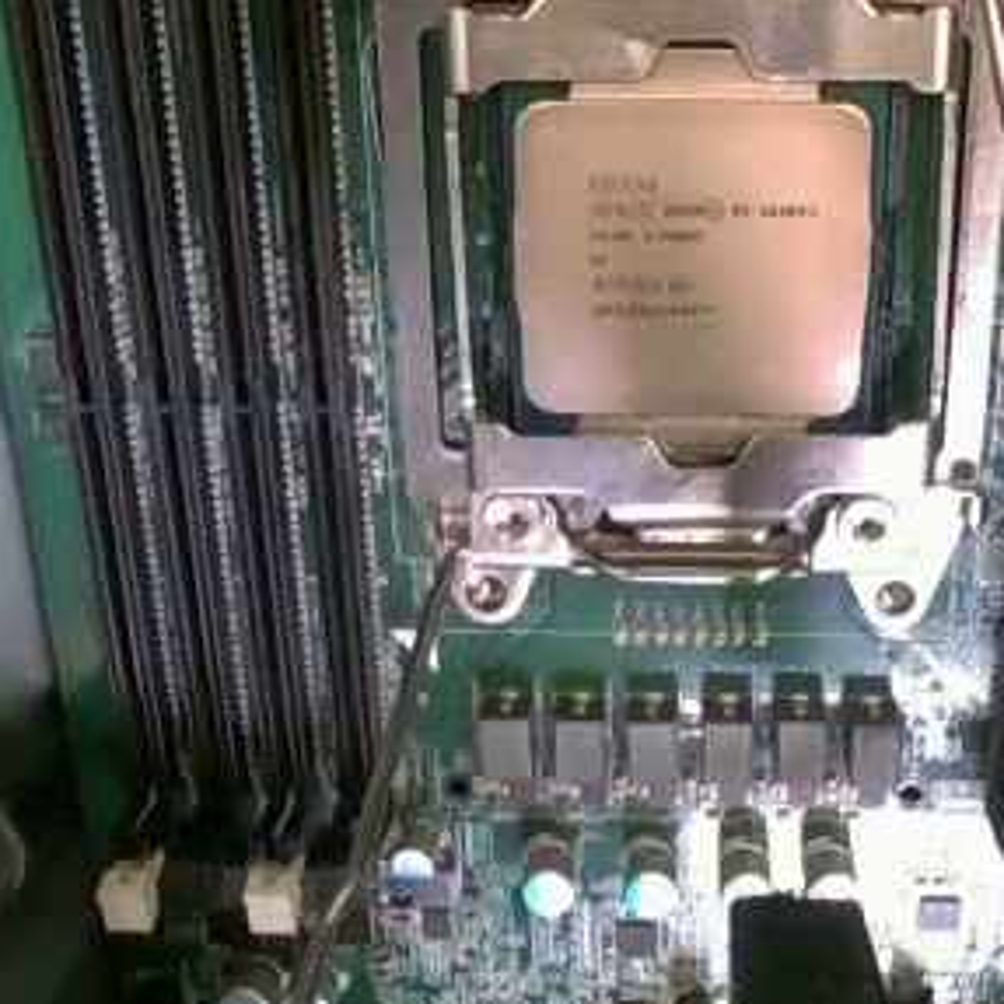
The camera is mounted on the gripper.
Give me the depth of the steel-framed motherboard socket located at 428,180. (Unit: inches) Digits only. 6.6
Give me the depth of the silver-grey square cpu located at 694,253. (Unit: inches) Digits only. 6.6
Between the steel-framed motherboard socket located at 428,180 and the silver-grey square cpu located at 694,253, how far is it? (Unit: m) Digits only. 0.034
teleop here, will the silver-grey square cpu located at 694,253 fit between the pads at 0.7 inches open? no
